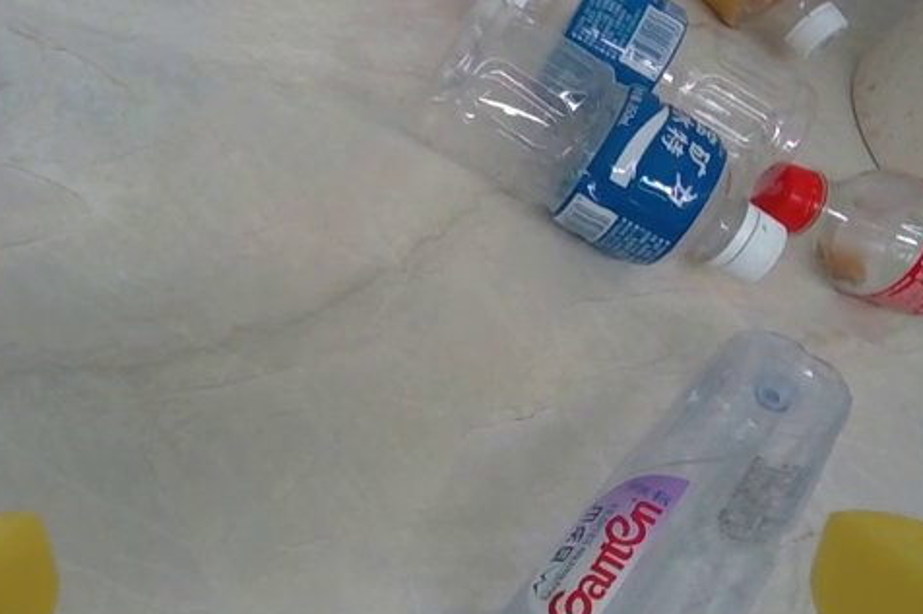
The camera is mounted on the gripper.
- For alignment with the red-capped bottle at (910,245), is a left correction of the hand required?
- No.
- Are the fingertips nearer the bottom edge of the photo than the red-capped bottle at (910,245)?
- Yes.
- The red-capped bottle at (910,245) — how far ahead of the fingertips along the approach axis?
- 23.8 centimeters.
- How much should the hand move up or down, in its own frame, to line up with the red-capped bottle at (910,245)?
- Down: 6.7 centimeters.
